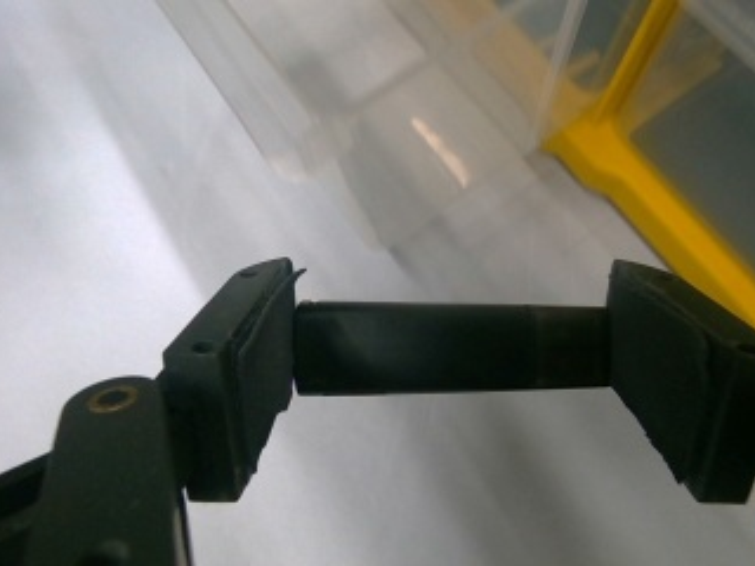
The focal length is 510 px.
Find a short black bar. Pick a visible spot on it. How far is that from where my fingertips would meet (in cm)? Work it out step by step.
Where the fingertips would meet: at (450, 312), depth ≈ 11.2 cm
Short black bar: at (378, 347), depth ≈ 9.1 cm
Forward = object depth - fingertip depth = 9.1 - 11.2 = -2.1 cm
Right of the fingertips ≈ -1.4 cm
Down from the fingertips ≈ 0.5 cm
Distance = sqrt(forward^2 + right^2 + down^2) = sqrt((-2.1)^2 + (-1.4)^2 + 0.5^2) = 2.6 cm
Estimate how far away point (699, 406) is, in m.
0.073
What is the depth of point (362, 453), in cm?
17.6
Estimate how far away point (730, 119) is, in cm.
14.2
